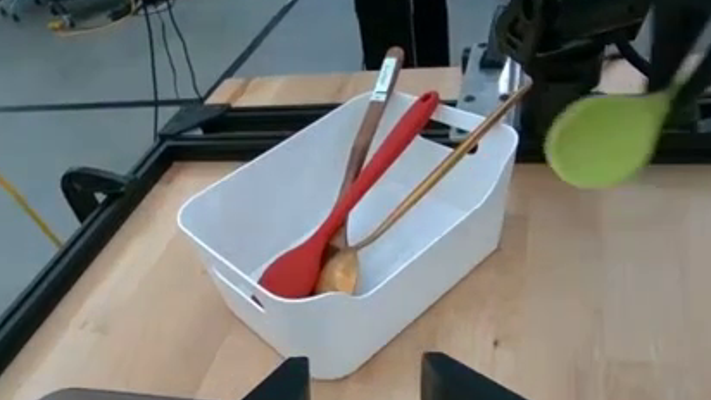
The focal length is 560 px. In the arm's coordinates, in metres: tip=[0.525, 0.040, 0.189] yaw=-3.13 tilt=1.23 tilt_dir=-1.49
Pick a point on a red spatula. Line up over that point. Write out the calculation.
Red spatula: at (346, 202)
Spot straight below the gripper: below the image
Error right in the image ≈ -0.008 m
Error up in the image ≈ 0.243 m
Image right, in the arm's axes = (cos(yaw), sin(yaw)) = (cos(-3.13), sin(-3.13)) = (-1.000, -0.012)
Image up, in the arm's axes = (-sin(yaw), cos(yaw)) = (0.012, -1.000)
Move = error right × image right + error up × image up = -0.008 × (-1.000, -0.012) + 0.243 × (0.012, -1.000) = (0.011, -0.243) m
Target = tip + move = (0.525, 0.040) + (0.011, -0.243) = (0.536, -0.203) m
Distance to move = √(0.011² + (-0.243)²) = 0.243 m
Already lined up (within 0.02 m)? 0.243 ≥ 0.02, so no
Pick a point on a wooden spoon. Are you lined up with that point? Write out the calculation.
Wooden spoon: at (423, 185)
Spot straight below the gripper: below the image
Error right in the image ≈ 0.042 m
Error up in the image ≈ 0.233 m
Image right, in the arm's axes = (cos(yaw), sin(yaw)) = (cos(-3.13), sin(-3.13)) = (-1.000, -0.012)
Image up, in the arm's axes = (-sin(yaw), cos(yaw)) = (0.012, -1.000)
Move = error right × image right + error up × image up = 0.042 × (-1.000, -0.012) + 0.233 × (0.012, -1.000) = (-0.039, -0.234) m
Target = tip + move = (0.525, 0.040) + (-0.039, -0.234) = (0.486, -0.194) m
Distance to move = √((-0.039)² + (-0.234)²) = 0.237 m
Lined up (within 0.02 m)? 0.237 ≥ 0.02, so no
